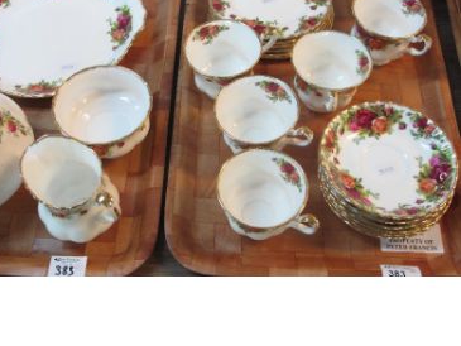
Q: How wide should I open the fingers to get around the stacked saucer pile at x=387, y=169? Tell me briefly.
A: Best guess: 6 inches.
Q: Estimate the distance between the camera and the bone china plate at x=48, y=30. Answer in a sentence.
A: I'd say 41 inches.
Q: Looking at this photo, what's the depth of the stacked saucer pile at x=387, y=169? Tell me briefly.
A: Close to 35 inches.
